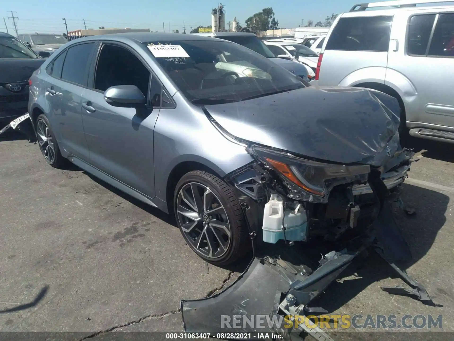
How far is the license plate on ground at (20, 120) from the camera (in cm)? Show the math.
Edges: (11, 127), (28, 113)
Real size ≈ 36.2 cm
Apparent size = √((28 - 11)² + (127 - 113)²) = 22 px
Focal length ≈ 370 px
Distance = focal length × real size / apparent size = 370 × 36.2 / 22 = 608.8 cm
